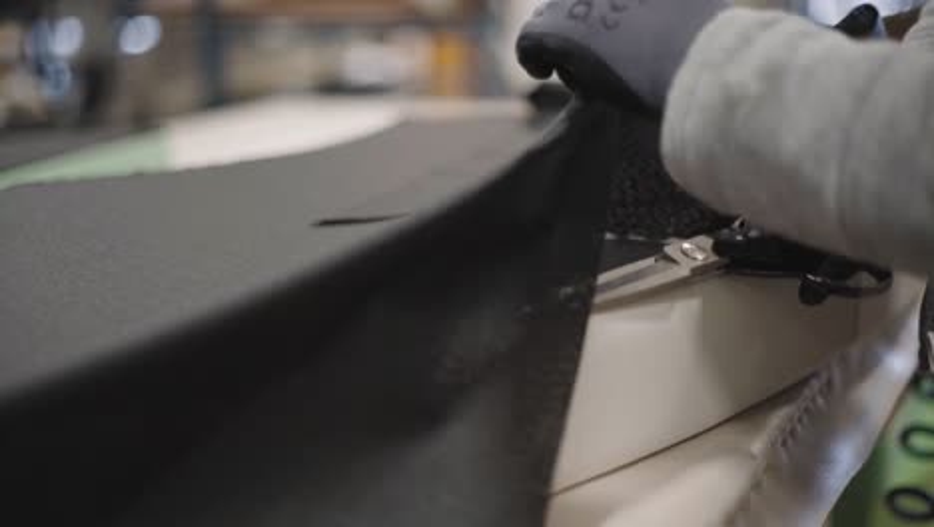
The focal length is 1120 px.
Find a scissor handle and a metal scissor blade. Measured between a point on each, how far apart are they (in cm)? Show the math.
Scissor handle: at (843, 282), depth: about 70.5 cm
Metal scissor blade: at (659, 270), depth: about 69.2 cm
Difference in the image plane: about 11.8 cm
Depth difference = 70.5 - 69.2 = 1.3 cm
Distance = sqrt(difference in the image plane^2 + depth difference^2) = sqrt(11.8^2 + 1.3^2) = 11.9 cm
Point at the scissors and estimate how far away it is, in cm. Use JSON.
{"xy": [741, 262], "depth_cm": 70.5}
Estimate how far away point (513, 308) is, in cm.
58.9
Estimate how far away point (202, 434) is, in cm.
46.7
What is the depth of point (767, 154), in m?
0.55
